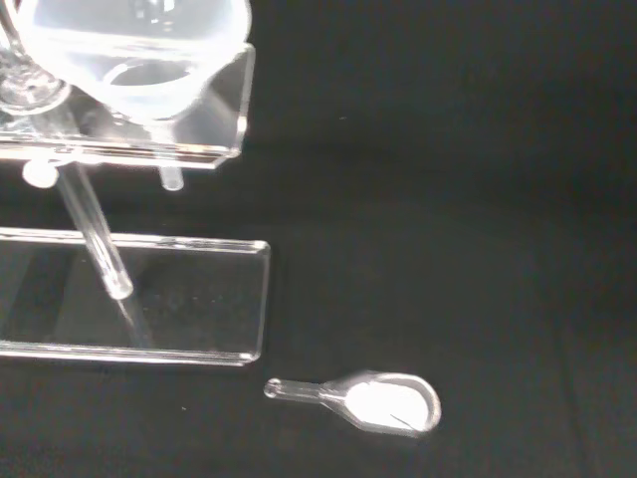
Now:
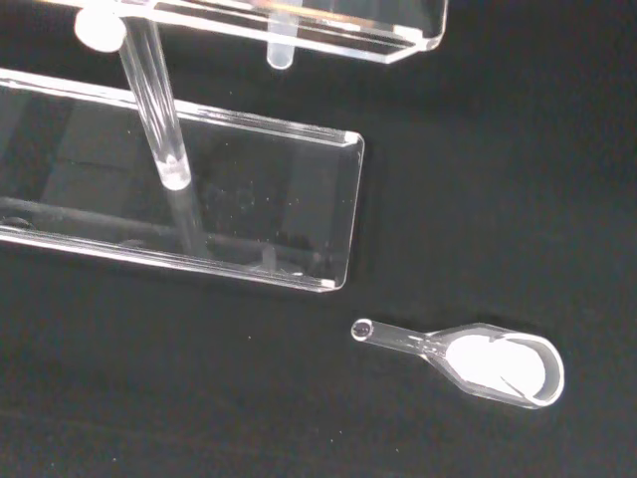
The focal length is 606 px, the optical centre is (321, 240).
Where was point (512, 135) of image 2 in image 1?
[385, 229]
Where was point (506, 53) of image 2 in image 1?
[376, 171]
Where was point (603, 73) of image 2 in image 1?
[453, 177]
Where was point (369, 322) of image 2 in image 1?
[278, 381]
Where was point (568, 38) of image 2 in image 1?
[423, 155]
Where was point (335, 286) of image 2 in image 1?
[251, 357]
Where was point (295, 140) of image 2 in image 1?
[215, 253]
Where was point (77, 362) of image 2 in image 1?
[42, 443]
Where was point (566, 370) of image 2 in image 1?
[441, 400]
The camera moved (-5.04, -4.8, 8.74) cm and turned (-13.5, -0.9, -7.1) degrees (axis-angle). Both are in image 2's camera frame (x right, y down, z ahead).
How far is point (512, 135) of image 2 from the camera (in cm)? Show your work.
Match in image 1: (385, 229)
Lens distortion: small
With the camera's turn undone = (385, 229) rotated by (13.5, 0.9, 7.1) degrees = (407, 92)
Disparity in x = 407 - 512 = -105 px
Pixels from centre = 407 - 321 = 86 px
Depth = (focal length × move right - pixels from centre × move ahead) / disparity = (606 × (-5.04) - 86 × 8.74) / (-105) = (-3054.24 - 751.64) / (-105) = -3805.88 / (-105) = 36.2 cm
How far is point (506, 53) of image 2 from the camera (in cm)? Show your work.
Match in image 1: (376, 171)
Lens distortion: small
With the camera's turn undone = (376, 171) rotated by (13.5, 0.9, 7.1) degrees = (407, 28)
Disparity in x = 407 - 506 = -99 px
Pixels from centre = 407 - 321 = 86 px
Depth = (focal length × move right - pixels from centre × move ahead) / disparity = (606 × (-5.04) - 86 × 8.74) / (-99) = (-3054.24 - 751.64) / (-99) = -3805.88 / (-99) = 38.4 cm
